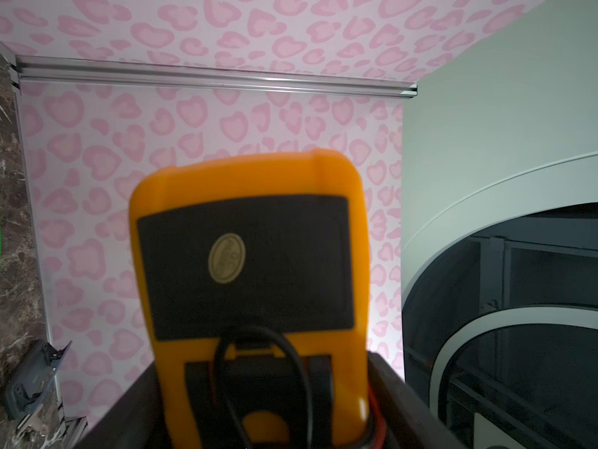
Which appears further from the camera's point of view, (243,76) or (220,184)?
(243,76)

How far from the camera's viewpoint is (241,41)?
49.2 cm

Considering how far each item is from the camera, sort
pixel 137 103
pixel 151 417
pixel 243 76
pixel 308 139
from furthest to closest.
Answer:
pixel 308 139
pixel 243 76
pixel 137 103
pixel 151 417

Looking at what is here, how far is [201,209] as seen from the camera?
0.204 feet

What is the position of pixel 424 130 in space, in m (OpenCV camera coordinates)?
(0.392, -0.280, 0.857)

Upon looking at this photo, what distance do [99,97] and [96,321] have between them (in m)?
0.474

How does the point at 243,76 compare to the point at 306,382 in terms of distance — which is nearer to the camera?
the point at 306,382

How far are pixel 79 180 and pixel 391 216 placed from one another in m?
0.857

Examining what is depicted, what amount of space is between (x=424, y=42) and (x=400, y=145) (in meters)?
0.289

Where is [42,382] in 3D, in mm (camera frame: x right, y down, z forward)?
(-427, 247, 369)

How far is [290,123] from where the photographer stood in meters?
0.685

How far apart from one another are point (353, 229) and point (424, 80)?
92.4 centimetres

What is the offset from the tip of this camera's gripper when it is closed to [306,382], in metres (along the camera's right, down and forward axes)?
(0.013, -0.013, -0.031)

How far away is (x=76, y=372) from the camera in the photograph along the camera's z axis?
525 millimetres

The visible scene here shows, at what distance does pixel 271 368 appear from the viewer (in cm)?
6.4

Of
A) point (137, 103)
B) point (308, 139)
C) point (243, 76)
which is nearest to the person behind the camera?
point (137, 103)

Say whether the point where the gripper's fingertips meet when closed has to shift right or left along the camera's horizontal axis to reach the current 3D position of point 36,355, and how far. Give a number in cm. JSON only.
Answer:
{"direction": "left", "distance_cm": 42.7}

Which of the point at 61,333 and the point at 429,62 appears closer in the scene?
the point at 61,333

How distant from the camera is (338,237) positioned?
0.217 ft

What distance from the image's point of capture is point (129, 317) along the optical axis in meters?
0.564

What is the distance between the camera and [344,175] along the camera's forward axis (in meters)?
0.066

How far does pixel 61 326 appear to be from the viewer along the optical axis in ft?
1.656

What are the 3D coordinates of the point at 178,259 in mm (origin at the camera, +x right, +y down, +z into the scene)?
(-32, 9, 62)

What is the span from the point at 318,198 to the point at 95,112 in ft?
2.163

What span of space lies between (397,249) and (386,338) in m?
0.281

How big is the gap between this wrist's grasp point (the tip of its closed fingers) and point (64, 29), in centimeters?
58.5

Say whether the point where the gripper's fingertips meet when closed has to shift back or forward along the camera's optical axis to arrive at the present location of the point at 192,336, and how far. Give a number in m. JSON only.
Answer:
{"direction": "back", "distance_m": 0.031}
